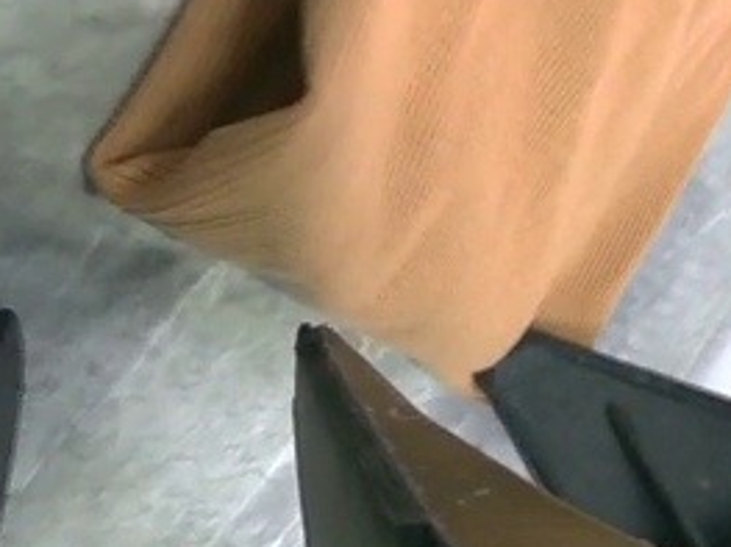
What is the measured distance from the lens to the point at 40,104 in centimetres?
12.9

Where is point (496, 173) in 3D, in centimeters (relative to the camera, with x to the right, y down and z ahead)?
(2.2, -1.7, 19.1)

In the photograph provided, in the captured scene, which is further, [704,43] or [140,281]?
[704,43]

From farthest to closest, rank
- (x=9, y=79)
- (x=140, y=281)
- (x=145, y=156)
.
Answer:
(x=140, y=281) → (x=145, y=156) → (x=9, y=79)

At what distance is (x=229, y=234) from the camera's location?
0.146 metres

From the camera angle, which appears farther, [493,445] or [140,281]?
[493,445]

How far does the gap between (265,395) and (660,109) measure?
11.0 centimetres

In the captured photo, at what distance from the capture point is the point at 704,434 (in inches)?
10.71

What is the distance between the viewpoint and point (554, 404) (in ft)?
0.896

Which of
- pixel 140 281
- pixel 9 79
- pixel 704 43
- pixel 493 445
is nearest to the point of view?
pixel 9 79

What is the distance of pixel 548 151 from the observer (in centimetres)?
20.2

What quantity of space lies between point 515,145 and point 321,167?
0.059m

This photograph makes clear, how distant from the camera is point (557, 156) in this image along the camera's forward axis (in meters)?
0.204

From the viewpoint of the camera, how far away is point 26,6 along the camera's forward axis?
12.0 cm

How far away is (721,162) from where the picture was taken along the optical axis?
0.397 m

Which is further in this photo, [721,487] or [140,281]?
[721,487]

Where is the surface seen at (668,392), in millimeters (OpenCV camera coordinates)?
(70, 28, 273)

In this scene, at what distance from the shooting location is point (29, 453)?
16.4cm

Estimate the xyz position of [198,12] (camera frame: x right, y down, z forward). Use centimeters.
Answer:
(-2.2, -3.4, 14.1)

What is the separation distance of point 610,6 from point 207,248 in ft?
0.279

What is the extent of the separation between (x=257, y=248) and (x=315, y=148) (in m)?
0.019

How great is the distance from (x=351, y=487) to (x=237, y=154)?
55 mm

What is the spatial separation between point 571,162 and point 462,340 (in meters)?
0.042
